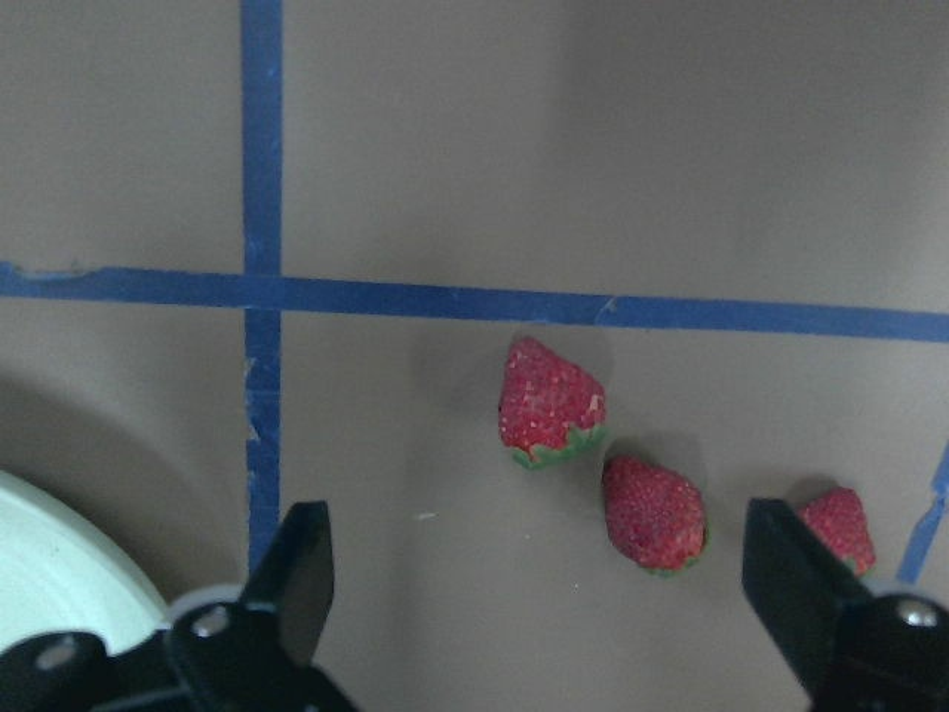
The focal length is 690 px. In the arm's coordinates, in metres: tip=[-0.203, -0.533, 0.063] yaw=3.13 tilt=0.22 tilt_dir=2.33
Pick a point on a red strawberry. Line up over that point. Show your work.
Red strawberry: pixel (552, 408)
Spot straight below the gripper: (510, 448)
Gap right in the image ≈ 0.012 m
Gap up in the image ≈ 0.012 m
Image right, in the arm's axes = (cos(yaw), sin(yaw)) = (cos(3.13), sin(3.13)) = (-1.000, 0.012)
Image up, in the arm's axes = (-sin(yaw), cos(yaw)) = (-0.012, -1.000)
Move = gap right · image right + gap up · image up = 0.012 · (-1.000, 0.012) + 0.012 · (-0.012, -1.000) = (-0.012, -0.012) m
New position = tip + move = (-0.203, -0.533) + (-0.012, -0.012) = (-0.215, -0.545) m
Length of the move = √((-0.012)² + (-0.012)²) = 0.017 m
Lined up already (within 0.02 m)? 0.017 < 0.02, so yes
